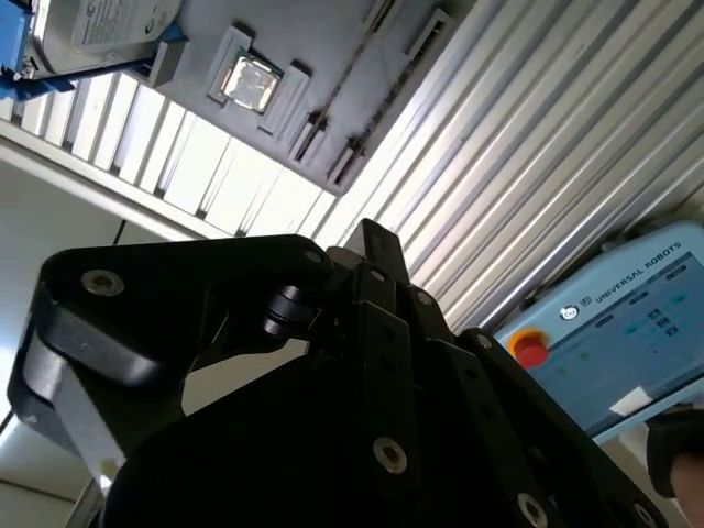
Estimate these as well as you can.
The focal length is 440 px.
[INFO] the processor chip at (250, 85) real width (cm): 3.3
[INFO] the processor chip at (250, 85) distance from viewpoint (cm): 32.1
